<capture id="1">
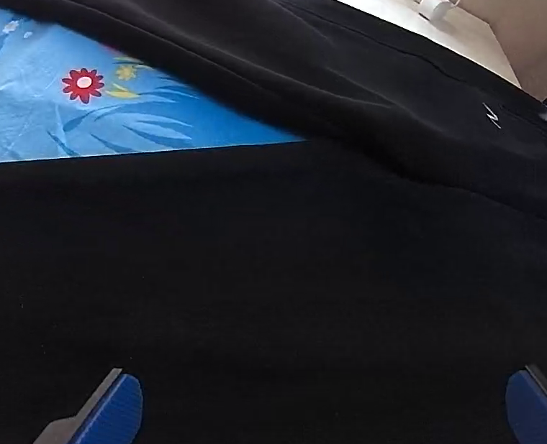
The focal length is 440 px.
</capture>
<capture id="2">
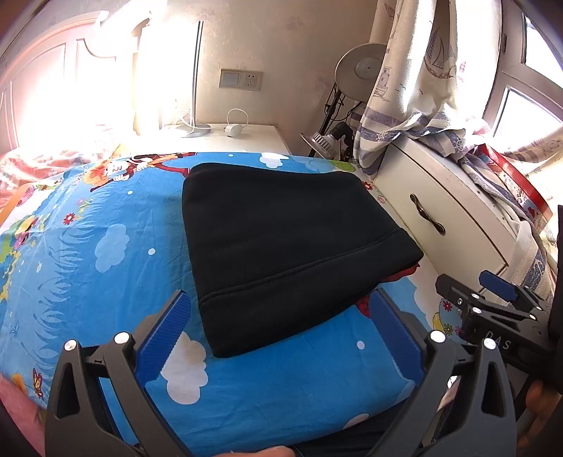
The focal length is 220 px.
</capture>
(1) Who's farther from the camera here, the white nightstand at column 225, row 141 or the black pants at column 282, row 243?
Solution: Of the white nightstand at column 225, row 141 and the black pants at column 282, row 243, the more remote from the camera is the white nightstand.
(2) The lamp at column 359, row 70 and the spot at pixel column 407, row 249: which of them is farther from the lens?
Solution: Of the lamp at column 359, row 70 and the spot at pixel column 407, row 249, the camera is farther from the lamp at column 359, row 70.
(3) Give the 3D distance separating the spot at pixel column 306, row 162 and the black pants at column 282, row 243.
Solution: The distance from the spot at pixel column 306, row 162 to the black pants at column 282, row 243 is 38.4 cm.
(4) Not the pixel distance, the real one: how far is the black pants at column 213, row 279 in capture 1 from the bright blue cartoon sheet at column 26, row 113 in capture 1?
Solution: Taking depth into account, the black pants at column 213, row 279 in capture 1 and the bright blue cartoon sheet at column 26, row 113 in capture 1 are 17.3 cm apart.
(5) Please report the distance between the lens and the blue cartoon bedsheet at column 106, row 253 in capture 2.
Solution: Measured from the camera, the blue cartoon bedsheet at column 106, row 253 in capture 2 is 25.8 cm away.
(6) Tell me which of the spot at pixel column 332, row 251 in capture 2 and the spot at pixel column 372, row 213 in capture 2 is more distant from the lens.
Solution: Comparing the spot at pixel column 372, row 213 in capture 2 and the spot at pixel column 332, row 251 in capture 2, the more distant object is the spot at pixel column 372, row 213 in capture 2.
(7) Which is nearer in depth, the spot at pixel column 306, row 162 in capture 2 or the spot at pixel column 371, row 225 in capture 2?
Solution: Between the spot at pixel column 306, row 162 in capture 2 and the spot at pixel column 371, row 225 in capture 2, the lens is nearest to the spot at pixel column 371, row 225 in capture 2.
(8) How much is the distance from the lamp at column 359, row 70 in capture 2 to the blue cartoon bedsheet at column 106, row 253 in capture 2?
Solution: The real-world distance between the lamp at column 359, row 70 in capture 2 and the blue cartoon bedsheet at column 106, row 253 in capture 2 is approximately 90.8 cm.
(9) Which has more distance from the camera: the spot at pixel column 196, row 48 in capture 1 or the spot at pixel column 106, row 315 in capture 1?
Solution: Depth comparison of the spot at pixel column 106, row 315 in capture 1 and the spot at pixel column 196, row 48 in capture 1: the farther is the spot at pixel column 196, row 48 in capture 1.
